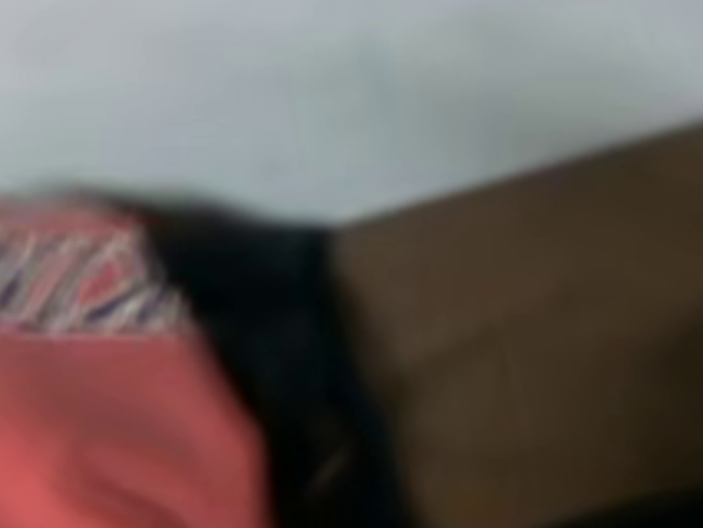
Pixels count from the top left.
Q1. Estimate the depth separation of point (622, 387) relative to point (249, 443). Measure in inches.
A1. Point (622, 387) is 3.9 inches farther back.

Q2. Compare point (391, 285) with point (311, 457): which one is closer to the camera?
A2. Point (311, 457).

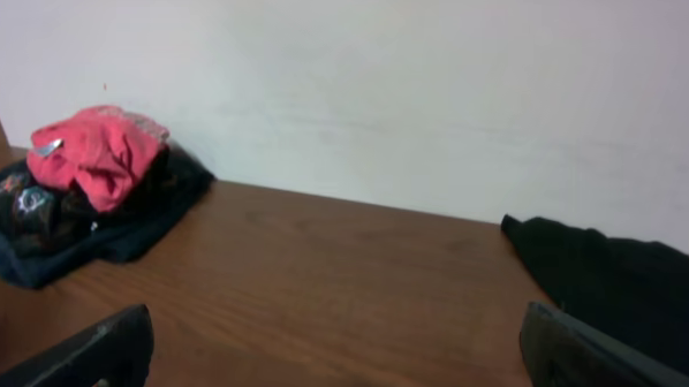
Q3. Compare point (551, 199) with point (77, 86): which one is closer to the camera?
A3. Point (551, 199).

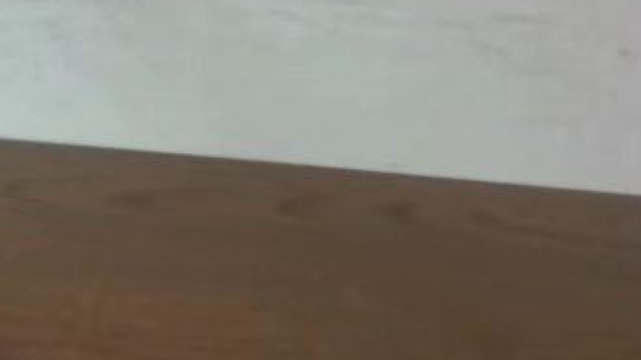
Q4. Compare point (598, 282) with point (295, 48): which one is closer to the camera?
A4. Point (598, 282).

